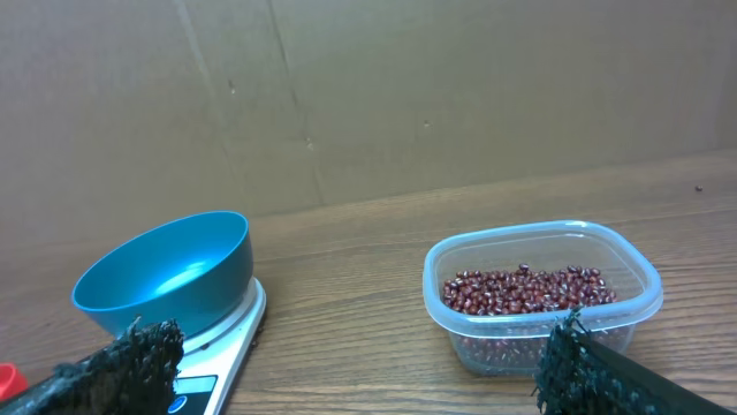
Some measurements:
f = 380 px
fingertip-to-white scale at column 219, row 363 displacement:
left 5 in, down 8 in, forward 7 in
